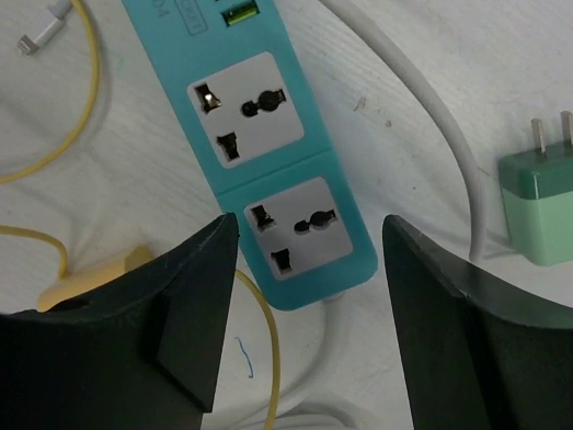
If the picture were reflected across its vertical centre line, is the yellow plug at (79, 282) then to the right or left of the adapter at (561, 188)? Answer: right
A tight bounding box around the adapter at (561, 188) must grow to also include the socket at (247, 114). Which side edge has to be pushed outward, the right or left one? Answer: left
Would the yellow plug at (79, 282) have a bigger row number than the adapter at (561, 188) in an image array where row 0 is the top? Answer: yes
